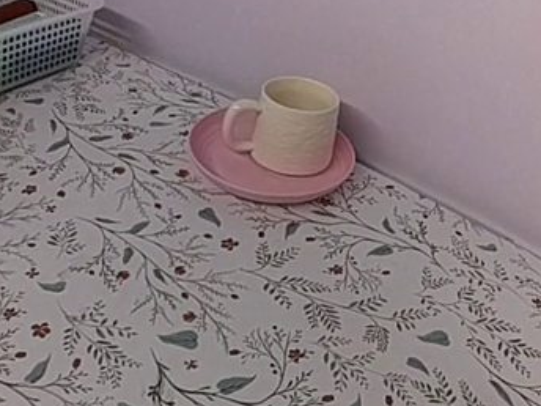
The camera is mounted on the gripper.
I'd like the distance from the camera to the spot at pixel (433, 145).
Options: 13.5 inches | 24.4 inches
24.4 inches
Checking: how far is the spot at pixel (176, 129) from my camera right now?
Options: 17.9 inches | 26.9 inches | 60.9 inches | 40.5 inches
26.9 inches
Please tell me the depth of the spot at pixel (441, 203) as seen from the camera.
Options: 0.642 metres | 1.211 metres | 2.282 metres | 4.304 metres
0.642 metres
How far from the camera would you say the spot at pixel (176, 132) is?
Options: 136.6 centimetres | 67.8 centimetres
67.8 centimetres
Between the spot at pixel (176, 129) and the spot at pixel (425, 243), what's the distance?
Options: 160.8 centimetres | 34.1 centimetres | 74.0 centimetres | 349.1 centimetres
34.1 centimetres
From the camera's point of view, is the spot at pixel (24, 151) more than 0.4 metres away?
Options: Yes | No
Yes
